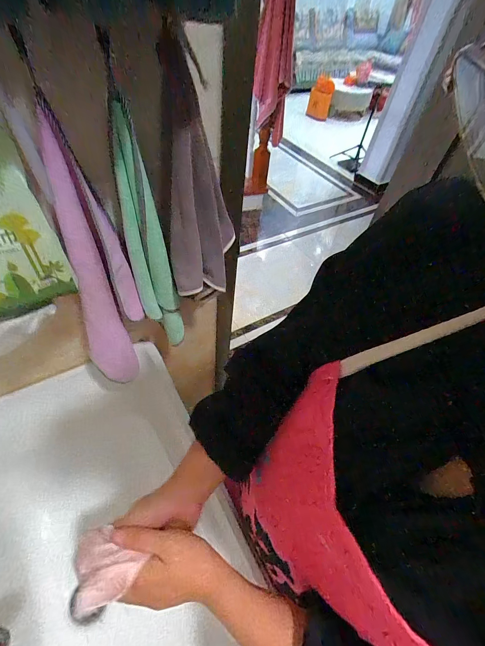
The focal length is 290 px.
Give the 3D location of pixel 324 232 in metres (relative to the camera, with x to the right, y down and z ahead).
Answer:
(0.190, -0.211, 0.684)

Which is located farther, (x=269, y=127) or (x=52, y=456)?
(x=52, y=456)

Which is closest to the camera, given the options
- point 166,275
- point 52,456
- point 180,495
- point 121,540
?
point 121,540

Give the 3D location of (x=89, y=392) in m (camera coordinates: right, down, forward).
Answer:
(-0.310, 0.141, 0.594)

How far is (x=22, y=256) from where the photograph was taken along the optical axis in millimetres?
308

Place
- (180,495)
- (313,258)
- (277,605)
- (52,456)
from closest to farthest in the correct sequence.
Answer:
(277,605) → (180,495) → (52,456) → (313,258)

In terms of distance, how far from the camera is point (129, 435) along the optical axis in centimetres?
60.4

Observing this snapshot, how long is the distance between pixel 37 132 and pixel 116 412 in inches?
19.00

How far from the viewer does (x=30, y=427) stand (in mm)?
533

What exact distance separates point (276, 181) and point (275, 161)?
4.2 centimetres

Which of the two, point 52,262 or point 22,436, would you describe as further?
point 22,436

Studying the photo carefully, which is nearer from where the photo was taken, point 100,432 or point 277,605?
point 277,605

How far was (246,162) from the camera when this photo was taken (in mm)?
488

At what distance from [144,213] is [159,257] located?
7.9 centimetres

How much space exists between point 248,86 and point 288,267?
15.64 inches

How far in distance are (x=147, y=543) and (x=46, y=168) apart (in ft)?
1.34

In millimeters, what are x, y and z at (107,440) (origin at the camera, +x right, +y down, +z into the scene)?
(-270, 237, 591)

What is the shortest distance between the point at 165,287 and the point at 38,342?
0.25 meters

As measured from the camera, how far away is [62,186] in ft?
1.06

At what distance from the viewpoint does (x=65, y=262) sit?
0.34 meters

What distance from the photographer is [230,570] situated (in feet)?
1.03

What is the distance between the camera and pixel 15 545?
1.606 feet

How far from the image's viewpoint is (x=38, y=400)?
0.56m
